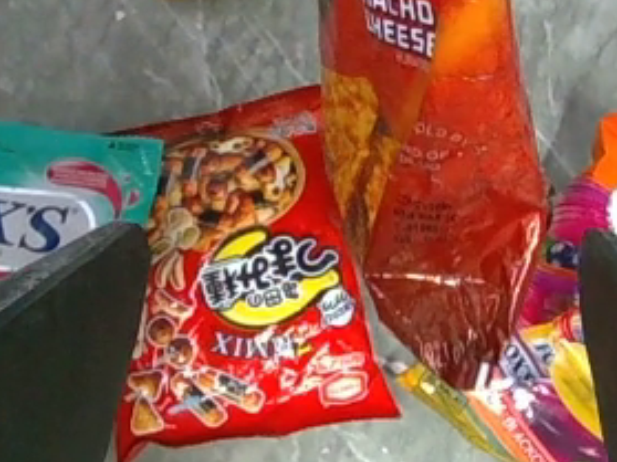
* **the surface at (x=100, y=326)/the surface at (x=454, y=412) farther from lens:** the surface at (x=454, y=412)
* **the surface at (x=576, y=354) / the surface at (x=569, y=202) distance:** 6.4 cm
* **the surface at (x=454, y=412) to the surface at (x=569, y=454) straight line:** 4.9 cm
